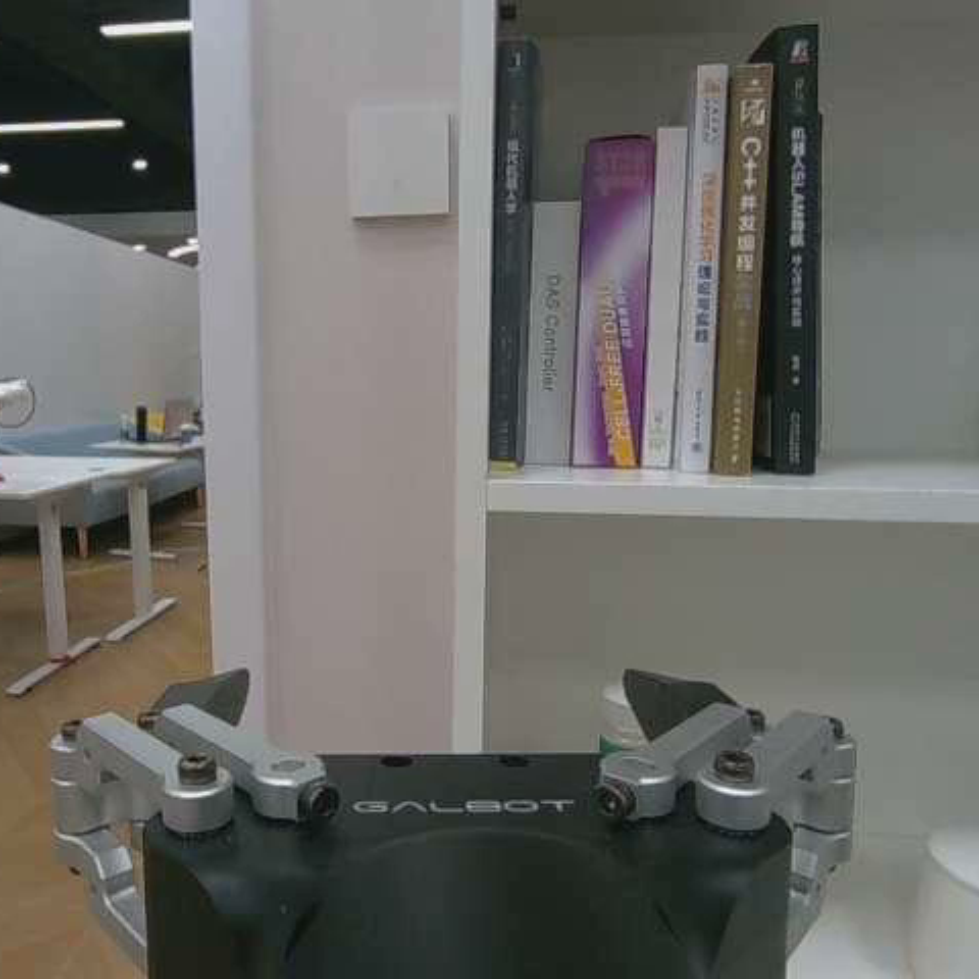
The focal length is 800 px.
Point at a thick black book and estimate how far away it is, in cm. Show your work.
Location: (790, 290)
Edge pixels: (767, 250), (820, 249)
Apparent size = sqrt((820 - 767)^2 + (250 - 249)^2) = 53 px
Physical size: about 3.0 cm
Distance = focal length * physical size / apparent size = 800 * 3.0 / 53 = 45.3 cm
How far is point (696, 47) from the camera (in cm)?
61.8
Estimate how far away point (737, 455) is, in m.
0.475
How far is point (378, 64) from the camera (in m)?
0.664
